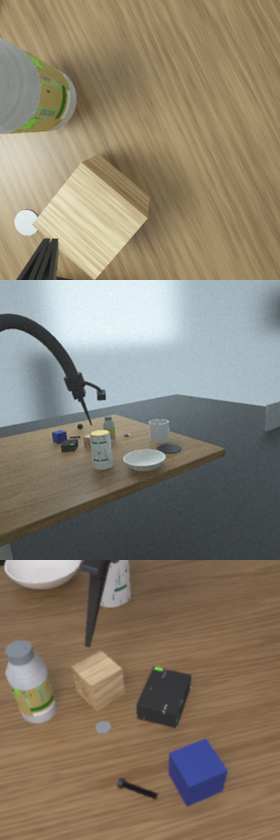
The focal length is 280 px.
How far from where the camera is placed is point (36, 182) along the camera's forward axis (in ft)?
0.69

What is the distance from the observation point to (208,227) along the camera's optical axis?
0.21 meters

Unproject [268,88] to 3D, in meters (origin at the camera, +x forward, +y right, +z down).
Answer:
(0.199, 0.086, -0.035)

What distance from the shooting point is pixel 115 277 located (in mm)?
212

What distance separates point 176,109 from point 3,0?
15.5 cm

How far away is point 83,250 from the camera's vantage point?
0.530 feet

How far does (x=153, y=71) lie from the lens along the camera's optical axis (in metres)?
0.20

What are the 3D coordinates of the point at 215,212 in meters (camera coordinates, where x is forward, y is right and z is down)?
(0.205, 0.052, 0.051)

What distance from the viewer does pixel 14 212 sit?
213 millimetres

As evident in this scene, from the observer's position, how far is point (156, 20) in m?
0.20

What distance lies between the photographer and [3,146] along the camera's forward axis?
211 millimetres

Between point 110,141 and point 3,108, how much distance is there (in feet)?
0.31

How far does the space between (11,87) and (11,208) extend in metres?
0.13

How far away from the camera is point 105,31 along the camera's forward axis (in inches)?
7.97

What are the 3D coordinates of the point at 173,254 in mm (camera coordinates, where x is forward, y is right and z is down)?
(208, 24, 83)

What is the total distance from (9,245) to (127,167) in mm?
113
